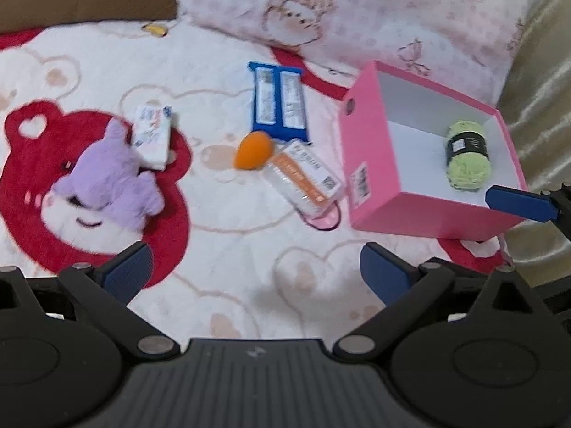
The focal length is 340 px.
To slide the purple plush horizontally in the image until it touches the orange egg-shaped sponge, which way does the purple plush move, right or left?
A. left B. right
Answer: B
If the robot clears objects from left to right in the image, which does it pick first, the purple plush or the orange-and-white pack?
A. the orange-and-white pack B. the purple plush
Answer: B
Which of the purple plush or the green yarn ball could a straight wire from the camera reach only using the longer length?
A. the purple plush B. the green yarn ball
Answer: B
Which side of the green yarn ball, left or right from the camera's view, is nearer to the blue twin-pack for a hand to reach in?
A. right B. left
Answer: B
A lid slides in horizontally and hides the blue twin-pack only after hiding the green yarn ball. From which side of the image does it enter: left or right?
A. right B. left
Answer: A
If the small white carton at pixel (154, 130) gets towed away from the middle of the image, which side goes first, left or right?
A. left B. right
Answer: A
